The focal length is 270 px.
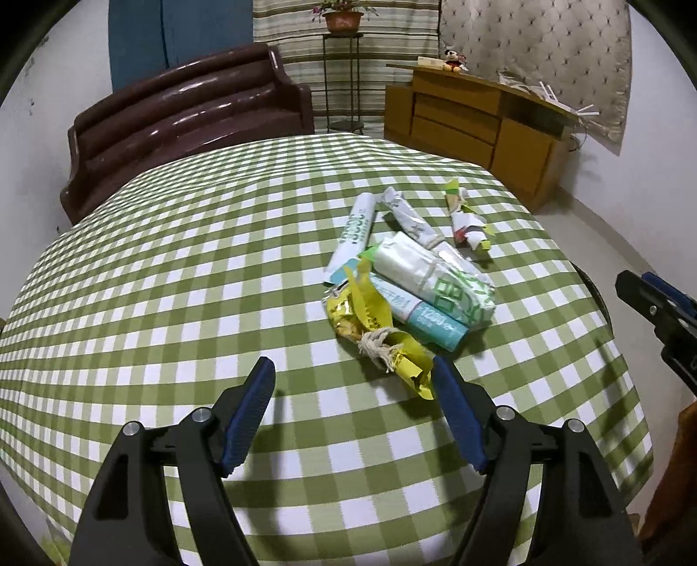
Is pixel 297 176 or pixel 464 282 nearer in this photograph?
pixel 464 282

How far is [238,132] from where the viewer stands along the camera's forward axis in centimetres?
130.0

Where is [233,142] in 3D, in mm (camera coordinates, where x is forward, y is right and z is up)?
(1331, -718, 918)

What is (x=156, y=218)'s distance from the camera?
241mm

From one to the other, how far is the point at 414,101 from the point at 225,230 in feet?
5.809

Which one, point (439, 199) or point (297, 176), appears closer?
point (439, 199)

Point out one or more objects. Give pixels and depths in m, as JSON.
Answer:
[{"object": "table", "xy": [174, 270], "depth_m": 0.183}, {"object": "yellow wrapper", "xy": [370, 317], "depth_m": 0.125}]

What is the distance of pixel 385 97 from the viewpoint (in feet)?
5.543

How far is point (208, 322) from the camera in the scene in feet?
0.494

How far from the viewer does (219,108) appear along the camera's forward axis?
4.532 ft

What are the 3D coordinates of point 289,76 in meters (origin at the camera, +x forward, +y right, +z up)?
(1.563, -0.492, 1.720)

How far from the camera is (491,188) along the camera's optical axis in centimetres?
24.4

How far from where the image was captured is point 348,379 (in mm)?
127

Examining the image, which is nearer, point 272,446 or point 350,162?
point 272,446

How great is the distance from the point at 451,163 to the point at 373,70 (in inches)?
76.94

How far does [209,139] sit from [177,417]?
1.673 meters

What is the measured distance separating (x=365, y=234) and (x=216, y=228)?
13.5cm

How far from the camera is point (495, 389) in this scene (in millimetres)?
116
